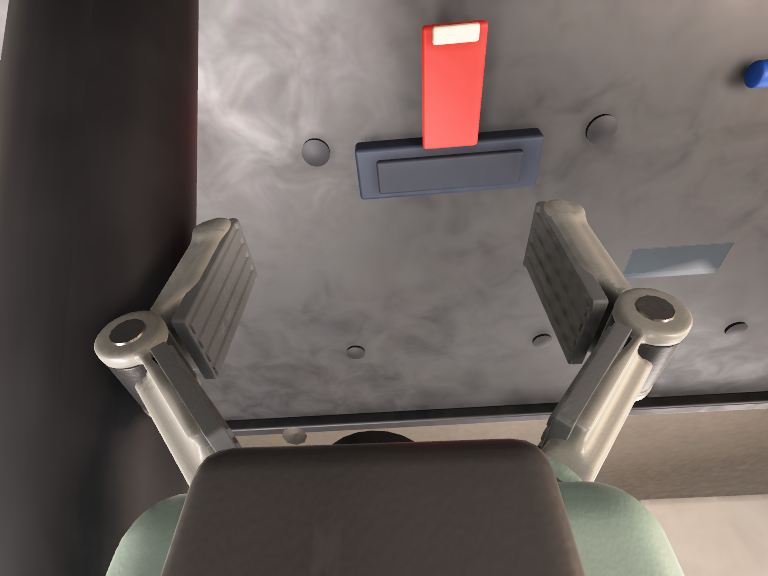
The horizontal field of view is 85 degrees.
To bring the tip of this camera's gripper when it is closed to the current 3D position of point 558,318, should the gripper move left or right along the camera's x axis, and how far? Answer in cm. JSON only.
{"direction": "right", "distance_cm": 4.8}

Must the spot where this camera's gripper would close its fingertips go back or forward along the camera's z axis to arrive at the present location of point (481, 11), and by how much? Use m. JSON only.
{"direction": "forward", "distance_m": 0.204}

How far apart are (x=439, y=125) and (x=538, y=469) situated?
37.3 centimetres

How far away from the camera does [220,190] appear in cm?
44.7

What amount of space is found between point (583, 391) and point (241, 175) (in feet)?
1.395

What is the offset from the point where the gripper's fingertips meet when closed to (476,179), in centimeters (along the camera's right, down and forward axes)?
(9.0, -9.2, 27.4)

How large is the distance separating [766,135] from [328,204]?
0.447 meters

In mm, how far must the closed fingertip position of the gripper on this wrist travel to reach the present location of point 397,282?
406

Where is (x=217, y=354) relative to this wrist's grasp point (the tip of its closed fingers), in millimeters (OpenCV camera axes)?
(-46, 33, -21)

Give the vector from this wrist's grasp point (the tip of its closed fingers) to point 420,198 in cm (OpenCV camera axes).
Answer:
(3.9, -8.4, 32.1)

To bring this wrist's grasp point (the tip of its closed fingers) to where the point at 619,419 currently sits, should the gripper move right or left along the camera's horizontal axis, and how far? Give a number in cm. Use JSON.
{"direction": "right", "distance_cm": 4.5}

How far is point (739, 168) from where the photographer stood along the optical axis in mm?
438

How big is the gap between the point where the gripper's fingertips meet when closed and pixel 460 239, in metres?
0.374

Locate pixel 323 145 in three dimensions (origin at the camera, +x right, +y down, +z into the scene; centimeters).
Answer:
(-5.9, -14.0, 41.0)

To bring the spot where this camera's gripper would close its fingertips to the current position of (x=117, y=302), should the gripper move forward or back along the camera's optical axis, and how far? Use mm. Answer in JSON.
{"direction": "back", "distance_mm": 28}

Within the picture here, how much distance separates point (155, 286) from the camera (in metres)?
0.116

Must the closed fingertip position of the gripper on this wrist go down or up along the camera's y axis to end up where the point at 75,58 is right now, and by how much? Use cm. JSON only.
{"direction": "up", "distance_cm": 5.0}

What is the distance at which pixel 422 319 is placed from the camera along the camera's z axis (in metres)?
0.590

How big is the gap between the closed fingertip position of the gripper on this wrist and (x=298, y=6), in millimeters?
299

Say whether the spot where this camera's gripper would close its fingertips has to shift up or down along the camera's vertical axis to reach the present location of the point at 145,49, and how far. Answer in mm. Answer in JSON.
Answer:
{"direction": "up", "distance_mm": 59}
